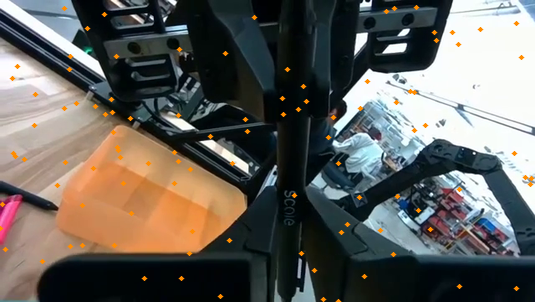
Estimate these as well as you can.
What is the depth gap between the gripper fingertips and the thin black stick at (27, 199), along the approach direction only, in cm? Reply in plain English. The forward offset of the thin black stick at (27, 199) from the gripper's fingertips along the gripper's axis is 18.1 cm.
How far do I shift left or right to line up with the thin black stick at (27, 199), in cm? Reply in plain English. The left/right gap between the gripper fingers and the thin black stick at (27, 199) measures 29.7 cm to the left.
